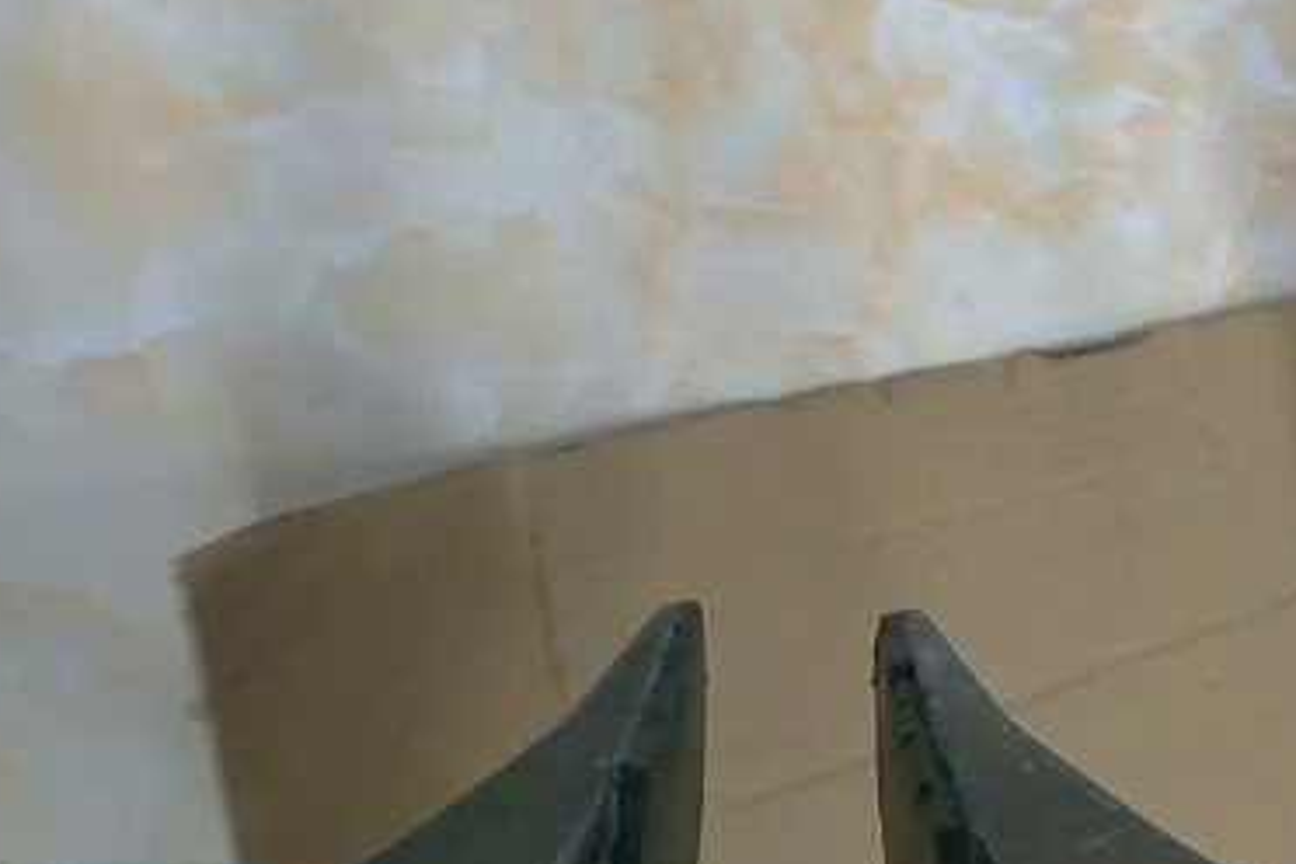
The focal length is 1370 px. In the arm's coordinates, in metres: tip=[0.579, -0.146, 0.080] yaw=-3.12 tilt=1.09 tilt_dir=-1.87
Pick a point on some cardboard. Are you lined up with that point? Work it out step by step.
Cardboard: pixel (1235, 548)
Going straight down, the gripper lands at: (612, 649)
Error right in the picture ≈ 0.134 m
Error up in the picture ≈ 0.020 m
Picture right, in the arm's axes = (cos(yaw), sin(yaw)) = (cos(-3.12), sin(-3.12)) = (-1.000, -0.022)
Picture up, in the arm's axes = (-sin(yaw), cos(yaw)) = (0.022, -1.000)
Move = error right × picture right + error up × picture up = 0.134 × (-1.000, -0.022) + 0.020 × (0.022, -1.000) = (-0.134, -0.023) m
Goal = tip + move = (0.579, -0.146) + (-0.134, -0.023) = (0.445, -0.169) m
Distance to move = √((-0.134)² + (-0.023)²) = 0.136 m
Lined up (within 0.02 m)? 0.136 ≥ 0.02, so no
